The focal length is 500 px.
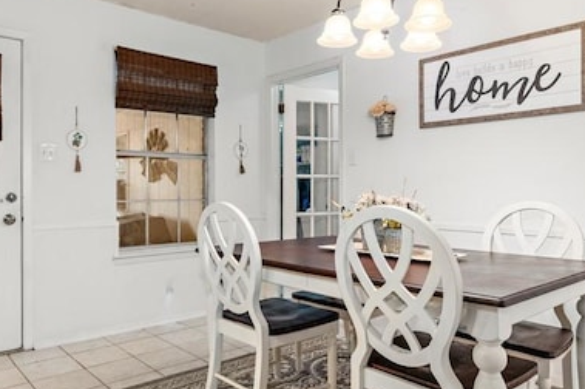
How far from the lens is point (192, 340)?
3.46 meters

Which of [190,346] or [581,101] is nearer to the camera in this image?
[581,101]

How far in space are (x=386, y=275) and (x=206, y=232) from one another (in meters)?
1.02

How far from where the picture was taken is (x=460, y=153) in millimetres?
3187

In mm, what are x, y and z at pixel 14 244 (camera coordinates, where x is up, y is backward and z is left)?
(-323, -3124, 1797)

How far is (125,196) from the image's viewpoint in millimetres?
3799

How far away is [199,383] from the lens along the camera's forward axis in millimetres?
2700

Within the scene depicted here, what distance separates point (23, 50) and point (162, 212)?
62.1 inches

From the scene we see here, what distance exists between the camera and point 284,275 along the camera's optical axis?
2.12 metres

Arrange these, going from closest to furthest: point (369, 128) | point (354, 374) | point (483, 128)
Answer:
point (354, 374), point (483, 128), point (369, 128)

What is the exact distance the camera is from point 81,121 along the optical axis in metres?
3.41

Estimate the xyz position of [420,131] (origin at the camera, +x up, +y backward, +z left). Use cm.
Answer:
(42, -340, -85)

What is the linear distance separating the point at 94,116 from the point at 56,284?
3.94ft

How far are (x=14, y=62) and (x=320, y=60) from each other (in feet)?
7.43

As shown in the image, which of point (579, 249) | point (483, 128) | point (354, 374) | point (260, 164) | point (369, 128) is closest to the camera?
point (354, 374)

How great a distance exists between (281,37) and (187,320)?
2562 mm

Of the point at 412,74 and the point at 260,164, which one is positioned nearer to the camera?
the point at 412,74

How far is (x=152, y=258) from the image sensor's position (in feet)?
12.6

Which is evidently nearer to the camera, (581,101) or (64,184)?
(581,101)

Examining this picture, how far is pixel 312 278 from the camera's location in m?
2.00

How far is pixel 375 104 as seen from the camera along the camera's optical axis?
3595 mm

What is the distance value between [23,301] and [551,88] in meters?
3.42

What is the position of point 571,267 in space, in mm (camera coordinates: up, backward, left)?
(-284, -2026, -1083)
